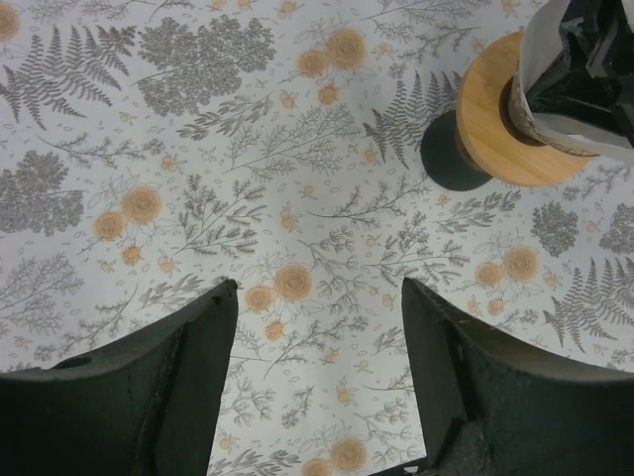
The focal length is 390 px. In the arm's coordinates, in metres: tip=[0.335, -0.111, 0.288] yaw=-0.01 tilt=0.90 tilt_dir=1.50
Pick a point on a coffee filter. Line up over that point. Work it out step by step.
Coffee filter: pixel (541, 68)
Going straight down, the gripper lands at: (302, 266)
Gap right in the picture ≈ 0.156 m
Gap up in the picture ≈ 0.135 m
Picture right, in the arm's axes = (cos(yaw), sin(yaw)) = (cos(-0.01), sin(-0.01)) = (1.000, -0.010)
Picture up, in the arm's axes = (-sin(yaw), cos(yaw)) = (0.010, 1.000)
Move = gap right × picture right + gap up × picture up = 0.156 × (1.000, -0.010) + 0.135 × (0.010, 1.000) = (0.157, 0.133) m
Target = tip + move = (0.335, -0.111) + (0.157, 0.133) = (0.492, 0.022) m
Length of the move = √(0.157² + 0.133²) = 0.206 m
Lined up to begin with (within 0.02 m)? 0.206 ≥ 0.02, so no
